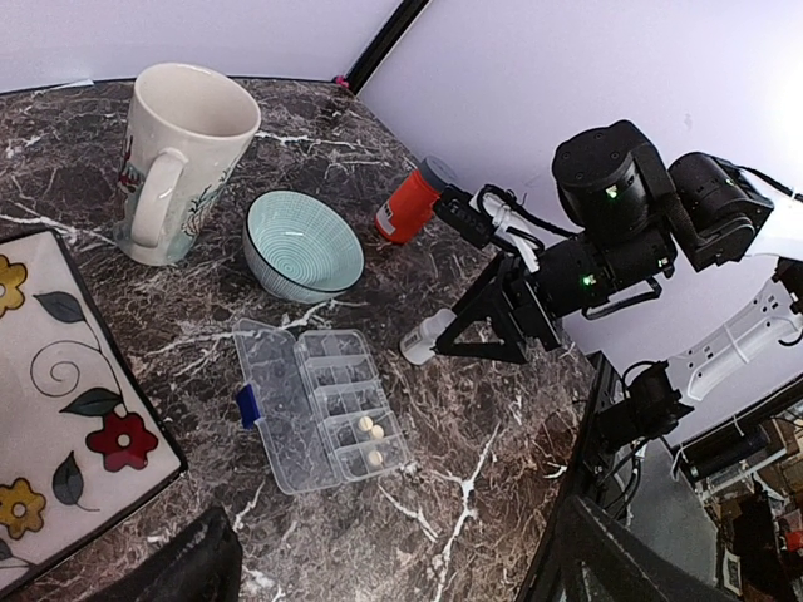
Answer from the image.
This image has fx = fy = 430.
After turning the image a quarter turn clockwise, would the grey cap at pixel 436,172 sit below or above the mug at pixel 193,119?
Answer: below
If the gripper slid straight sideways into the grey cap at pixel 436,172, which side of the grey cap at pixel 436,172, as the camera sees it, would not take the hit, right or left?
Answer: right
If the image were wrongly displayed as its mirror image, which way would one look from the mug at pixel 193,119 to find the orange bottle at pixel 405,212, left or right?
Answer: left
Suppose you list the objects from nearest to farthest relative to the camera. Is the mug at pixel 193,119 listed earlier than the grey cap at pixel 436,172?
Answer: yes
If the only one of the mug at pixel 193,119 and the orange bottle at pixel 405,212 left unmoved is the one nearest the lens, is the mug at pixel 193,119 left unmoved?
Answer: yes
